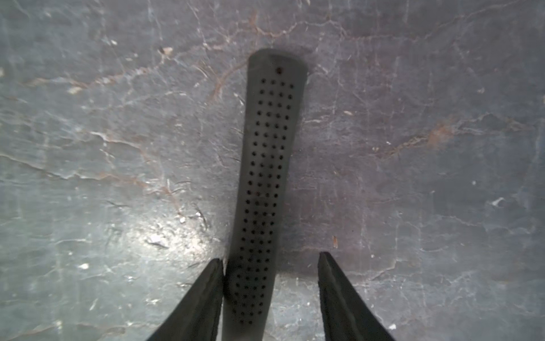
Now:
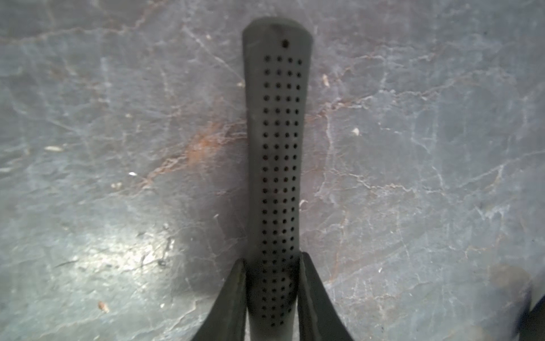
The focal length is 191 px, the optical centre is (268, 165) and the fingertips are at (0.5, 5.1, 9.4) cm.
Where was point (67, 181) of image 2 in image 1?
[348, 138]
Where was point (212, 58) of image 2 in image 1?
[466, 68]
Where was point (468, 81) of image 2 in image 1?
out of view
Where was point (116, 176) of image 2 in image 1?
[378, 141]
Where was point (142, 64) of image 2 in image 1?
[419, 65]
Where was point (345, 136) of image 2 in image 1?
out of view
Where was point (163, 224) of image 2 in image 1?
[395, 188]
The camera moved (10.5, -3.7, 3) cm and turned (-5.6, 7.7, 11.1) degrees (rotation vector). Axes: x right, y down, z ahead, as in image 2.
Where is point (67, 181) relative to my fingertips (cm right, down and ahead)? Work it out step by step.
Match in image 1: (348, 138)
Lens distortion: small
Without the rotation = (348, 138) rotated by (5.6, -7.7, -11.1) degrees = (313, 108)
Shift in x = 313 − 67 = 246 px
Pixels from centre = 313 − 268 = 45 px
Depth = (focal length × move right − pixels from centre × move ahead) ÷ shift = (191 × 10.5 − 45 × 3) ÷ 246 = (2005.5 − 135) ÷ 246 = 1870.5 ÷ 246 = 7.6 cm
Right of the camera = (x − centre x) × depth ÷ focal length = (67 − 268) × 7.6 ÷ 191 = -8.0 cm
Down from the camera = (y − centre y) × depth ÷ focal length = (181 − 165) × 7.6 ÷ 191 = 0.6 cm
Offset = (right, down, depth) − fingertips = (-8.0, 0.6, 7.6) − (0.5, 5.1, 9.4) = (-8.5, -4.5, -1.8) cm
Would the fingertips close on that exact spot? no
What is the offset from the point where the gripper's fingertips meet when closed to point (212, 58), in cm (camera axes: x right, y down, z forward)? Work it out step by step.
Match in image 1: (466, 68)
Lens distortion: small
Without the rotation = (466, 68) rotated by (5.6, -7.7, -11.1) degrees = (407, 23)
Shift in x = 407 − 212 = 195 px
Pixels from centre = 407 − 268 = 139 px
Depth = (focal length × move right − pixels from centre × move ahead) ÷ shift = (191 × 10.5 − 139 × 3) ÷ 195 = (2005.5 − 417) ÷ 195 = 1588.5 ÷ 195 = 8.1 cm
Right of the camera ≈ -2.4 cm
Down from the camera ≈ -4.2 cm
Offset = (right, down, depth) − fingertips = (-2.4, -4.2, 8.1) − (0.5, 5.1, 9.4) = (-2.9, -9.3, -1.3) cm
Would the fingertips close on that exact spot? no
